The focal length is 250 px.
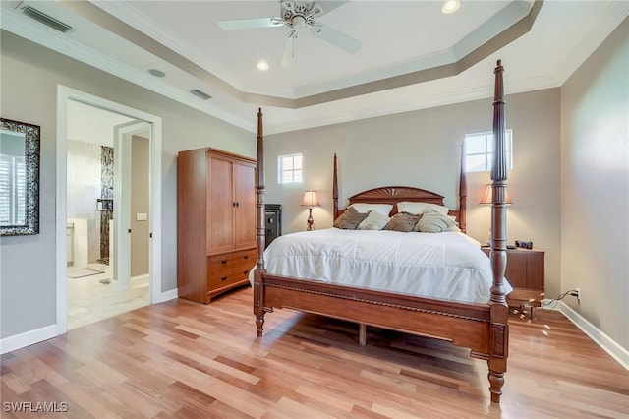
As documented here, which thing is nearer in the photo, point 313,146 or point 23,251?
point 23,251

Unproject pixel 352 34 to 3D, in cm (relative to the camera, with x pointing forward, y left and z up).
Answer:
(272, -41, 189)

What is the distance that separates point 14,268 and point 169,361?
5.21 ft

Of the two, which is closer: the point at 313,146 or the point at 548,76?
the point at 548,76

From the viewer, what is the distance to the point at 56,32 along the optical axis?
2.31 meters

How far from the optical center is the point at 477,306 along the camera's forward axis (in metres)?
1.63

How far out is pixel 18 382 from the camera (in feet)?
5.69

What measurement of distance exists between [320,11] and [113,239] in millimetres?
4153

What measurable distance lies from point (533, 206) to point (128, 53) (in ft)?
16.5

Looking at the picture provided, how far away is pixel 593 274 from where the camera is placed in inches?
97.1

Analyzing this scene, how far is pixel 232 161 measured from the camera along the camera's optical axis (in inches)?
145

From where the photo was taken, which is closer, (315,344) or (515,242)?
(315,344)

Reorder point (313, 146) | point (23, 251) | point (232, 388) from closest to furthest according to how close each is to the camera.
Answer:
point (232, 388) < point (23, 251) < point (313, 146)

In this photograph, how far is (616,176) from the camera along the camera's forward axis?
6.99ft

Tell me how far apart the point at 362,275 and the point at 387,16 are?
2.47m

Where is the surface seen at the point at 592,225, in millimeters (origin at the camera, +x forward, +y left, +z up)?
(2475, -2732, -160)

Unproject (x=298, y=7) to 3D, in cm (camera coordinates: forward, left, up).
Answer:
(200, 13, 161)

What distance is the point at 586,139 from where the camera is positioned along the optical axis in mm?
2578

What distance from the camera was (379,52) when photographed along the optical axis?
302cm

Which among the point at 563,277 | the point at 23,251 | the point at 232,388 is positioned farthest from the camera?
the point at 563,277

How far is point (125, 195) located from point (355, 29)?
3864 millimetres

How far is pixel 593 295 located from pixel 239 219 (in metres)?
4.15

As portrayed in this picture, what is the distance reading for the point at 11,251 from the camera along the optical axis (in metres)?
2.13
